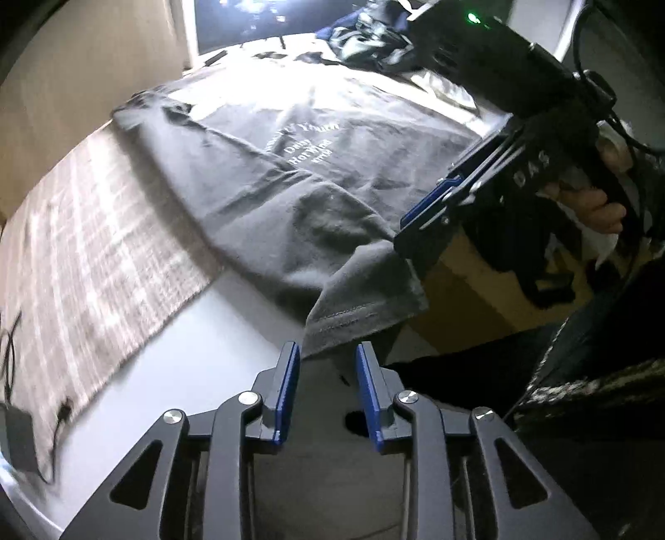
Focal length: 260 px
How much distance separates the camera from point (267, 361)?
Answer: 13.2 centimeters.
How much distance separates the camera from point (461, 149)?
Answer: 24.5 centimeters.
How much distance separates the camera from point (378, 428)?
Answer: 6.6 centimeters.
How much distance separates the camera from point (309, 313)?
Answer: 14.4 centimeters.
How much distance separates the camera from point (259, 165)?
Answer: 18.6 centimeters.
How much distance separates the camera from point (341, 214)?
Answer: 16.7 centimeters.
